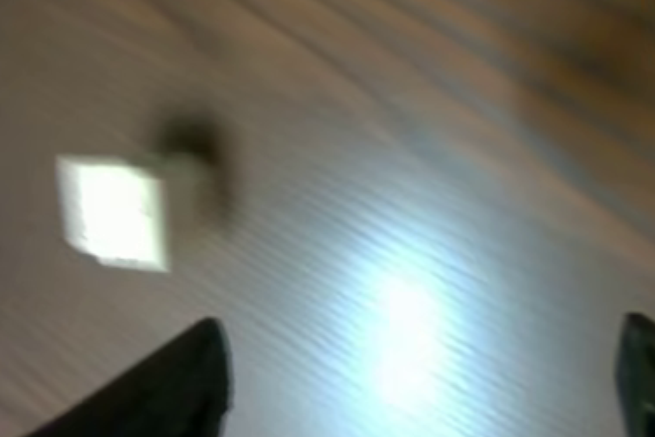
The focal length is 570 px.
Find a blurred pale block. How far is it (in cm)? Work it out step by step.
Location: (116, 210)
Opposite edges: (112, 159), (112, 266)
Apparent size = 266 - 159 = 107 px
Real size ≈ 3.5 cm
Depth = focal length · real size / apparent size = 570 · 3.5 / 107 = 18.6 cm
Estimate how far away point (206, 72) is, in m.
0.198
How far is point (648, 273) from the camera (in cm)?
16.0
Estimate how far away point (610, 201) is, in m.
0.161
